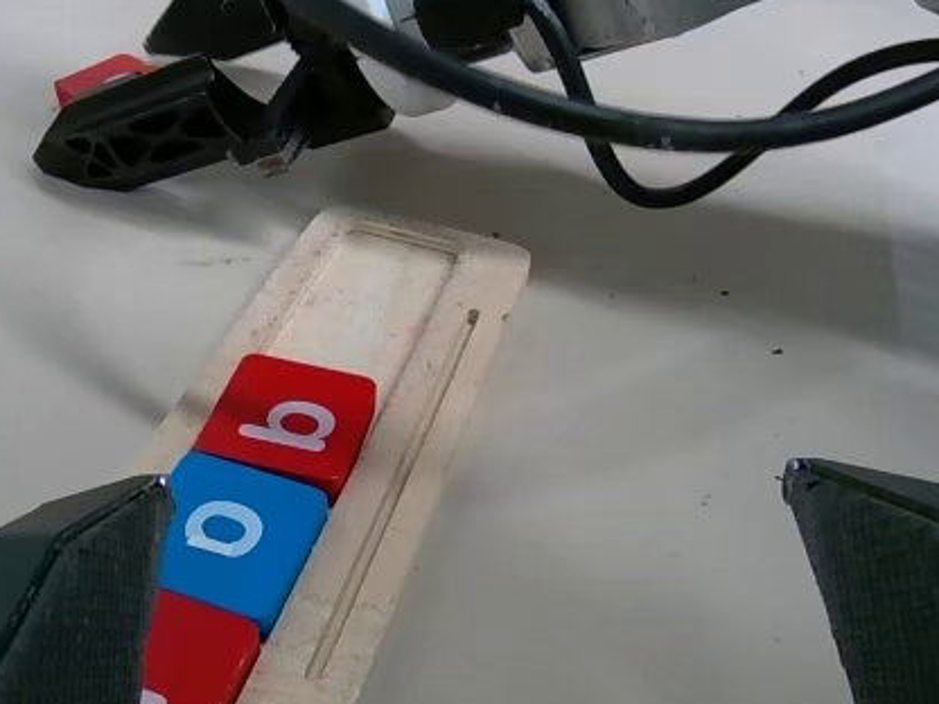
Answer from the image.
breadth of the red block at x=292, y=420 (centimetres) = 3.2
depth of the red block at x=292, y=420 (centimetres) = 18.6
